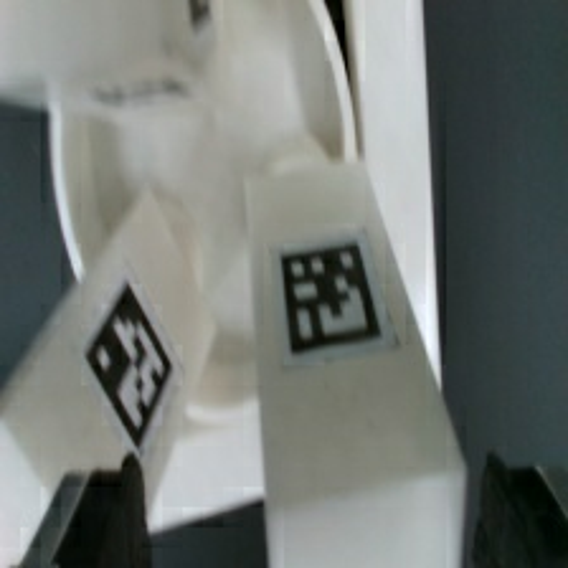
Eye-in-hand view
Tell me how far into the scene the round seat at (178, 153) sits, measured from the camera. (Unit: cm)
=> 15.4
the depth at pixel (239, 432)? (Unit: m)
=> 0.156
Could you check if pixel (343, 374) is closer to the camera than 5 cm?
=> No
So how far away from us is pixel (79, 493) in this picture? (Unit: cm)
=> 7.3
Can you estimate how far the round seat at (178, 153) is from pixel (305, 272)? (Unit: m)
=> 0.077
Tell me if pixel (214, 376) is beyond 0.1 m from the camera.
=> Yes
